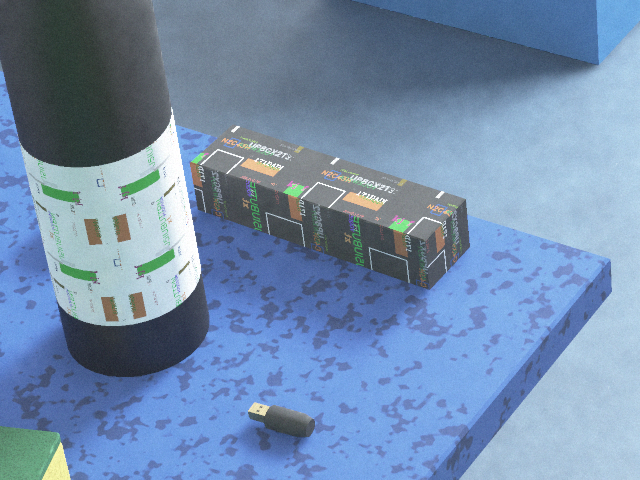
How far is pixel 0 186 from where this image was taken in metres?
1.519

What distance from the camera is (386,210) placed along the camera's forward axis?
138.8 cm

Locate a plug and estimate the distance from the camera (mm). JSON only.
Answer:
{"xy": [282, 419], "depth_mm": 1292}

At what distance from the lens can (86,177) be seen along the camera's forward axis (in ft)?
4.140

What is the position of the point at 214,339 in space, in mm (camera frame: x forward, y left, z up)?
(1372, 63, -60)

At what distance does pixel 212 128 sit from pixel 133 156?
143.7 cm

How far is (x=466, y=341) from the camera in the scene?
134.5 centimetres

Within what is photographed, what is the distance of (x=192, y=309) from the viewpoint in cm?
135.0

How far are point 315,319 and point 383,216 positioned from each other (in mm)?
75

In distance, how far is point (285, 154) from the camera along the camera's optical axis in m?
1.445

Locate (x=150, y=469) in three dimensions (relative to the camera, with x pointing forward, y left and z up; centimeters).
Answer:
(128.9, 9.5, -12.9)

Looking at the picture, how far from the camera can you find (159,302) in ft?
4.349

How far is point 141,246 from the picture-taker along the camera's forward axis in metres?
1.298

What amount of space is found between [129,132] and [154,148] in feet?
0.078

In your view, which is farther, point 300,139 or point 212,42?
point 212,42

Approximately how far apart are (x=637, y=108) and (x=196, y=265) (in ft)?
4.495

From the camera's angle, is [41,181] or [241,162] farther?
[241,162]

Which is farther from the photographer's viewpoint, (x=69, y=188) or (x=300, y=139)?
(x=300, y=139)
